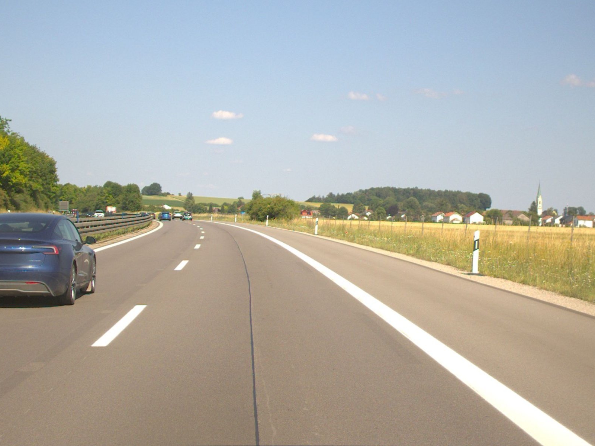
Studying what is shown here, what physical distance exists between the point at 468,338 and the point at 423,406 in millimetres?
5374

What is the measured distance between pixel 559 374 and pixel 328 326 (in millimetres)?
4928

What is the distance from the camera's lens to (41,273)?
1698 cm

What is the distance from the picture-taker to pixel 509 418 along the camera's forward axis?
30.4 ft

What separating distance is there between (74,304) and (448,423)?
38.6 feet

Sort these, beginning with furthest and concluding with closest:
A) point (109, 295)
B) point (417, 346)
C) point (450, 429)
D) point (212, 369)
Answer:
point (109, 295) → point (417, 346) → point (212, 369) → point (450, 429)

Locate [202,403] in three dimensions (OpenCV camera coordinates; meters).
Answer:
(-0.75, 1.40, 9.97)

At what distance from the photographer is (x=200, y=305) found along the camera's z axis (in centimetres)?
1992

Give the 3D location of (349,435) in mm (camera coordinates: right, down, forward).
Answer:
(353, 1428, 8624)

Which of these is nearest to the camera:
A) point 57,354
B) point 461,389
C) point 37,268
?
point 461,389

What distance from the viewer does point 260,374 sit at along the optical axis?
1183 cm

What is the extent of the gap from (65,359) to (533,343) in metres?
5.25

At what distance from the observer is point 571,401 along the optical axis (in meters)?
10.2

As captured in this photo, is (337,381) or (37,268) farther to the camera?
(37,268)

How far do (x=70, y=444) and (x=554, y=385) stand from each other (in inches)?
186

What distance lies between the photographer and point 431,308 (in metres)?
19.5

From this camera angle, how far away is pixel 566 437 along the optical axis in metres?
8.60

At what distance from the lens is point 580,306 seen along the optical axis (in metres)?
20.4

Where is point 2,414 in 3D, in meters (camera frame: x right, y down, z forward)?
(-2.18, 1.41, 9.39)

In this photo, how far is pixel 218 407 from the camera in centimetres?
979

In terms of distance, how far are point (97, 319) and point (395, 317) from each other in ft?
13.6

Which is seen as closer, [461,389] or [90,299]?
[461,389]

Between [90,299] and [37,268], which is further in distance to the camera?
[90,299]
